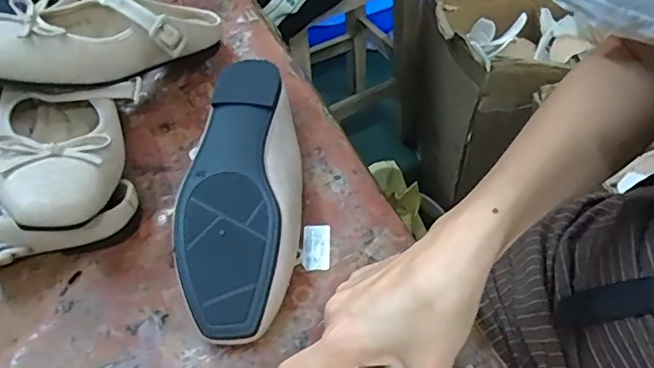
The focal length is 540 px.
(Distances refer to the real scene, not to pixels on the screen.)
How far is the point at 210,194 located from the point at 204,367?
4.71 inches

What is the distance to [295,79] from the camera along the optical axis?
52.2 centimetres

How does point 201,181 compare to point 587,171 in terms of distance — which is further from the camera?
point 201,181

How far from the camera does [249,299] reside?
353 millimetres

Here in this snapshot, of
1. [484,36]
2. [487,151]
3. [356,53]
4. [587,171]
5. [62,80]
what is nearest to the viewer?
[587,171]

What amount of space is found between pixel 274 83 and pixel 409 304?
9.66 inches

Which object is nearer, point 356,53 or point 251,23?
point 251,23

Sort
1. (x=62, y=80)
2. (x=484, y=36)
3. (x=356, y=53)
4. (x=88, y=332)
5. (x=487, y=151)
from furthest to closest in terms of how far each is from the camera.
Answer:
1. (x=356, y=53)
2. (x=484, y=36)
3. (x=487, y=151)
4. (x=62, y=80)
5. (x=88, y=332)

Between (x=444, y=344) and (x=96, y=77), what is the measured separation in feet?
1.125

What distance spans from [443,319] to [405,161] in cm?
106.8

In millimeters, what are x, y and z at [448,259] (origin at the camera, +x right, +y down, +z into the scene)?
(66, 41, 291)

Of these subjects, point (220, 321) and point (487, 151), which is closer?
point (220, 321)

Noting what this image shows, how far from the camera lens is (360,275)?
1.087 feet

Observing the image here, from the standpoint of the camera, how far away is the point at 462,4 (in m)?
1.243

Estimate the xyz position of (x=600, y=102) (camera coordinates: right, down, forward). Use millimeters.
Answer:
(175, -52, 342)

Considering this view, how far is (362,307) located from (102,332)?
7.76 inches

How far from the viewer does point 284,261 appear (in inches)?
14.62

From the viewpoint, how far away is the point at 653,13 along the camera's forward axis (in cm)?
32.1

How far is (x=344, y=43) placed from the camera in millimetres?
1375

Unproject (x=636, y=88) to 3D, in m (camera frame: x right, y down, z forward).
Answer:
(0.201, -0.062, 0.347)

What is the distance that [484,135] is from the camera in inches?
36.88

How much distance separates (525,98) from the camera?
86.9cm

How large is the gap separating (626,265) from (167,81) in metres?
0.428
